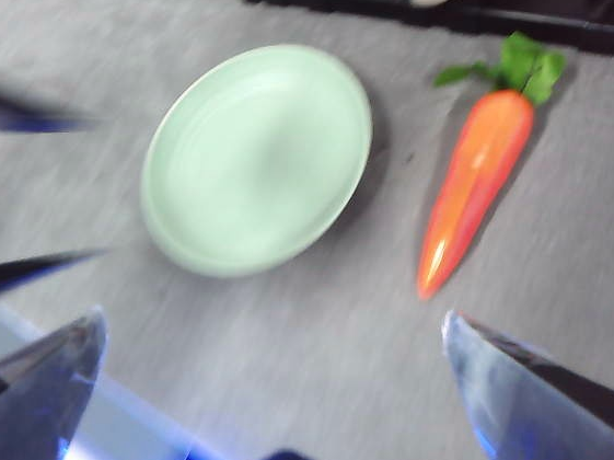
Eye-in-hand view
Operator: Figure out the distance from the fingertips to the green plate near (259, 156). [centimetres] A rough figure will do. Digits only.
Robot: 30
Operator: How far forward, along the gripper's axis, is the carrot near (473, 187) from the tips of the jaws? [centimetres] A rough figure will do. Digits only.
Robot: 19
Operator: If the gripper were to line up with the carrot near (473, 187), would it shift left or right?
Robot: right
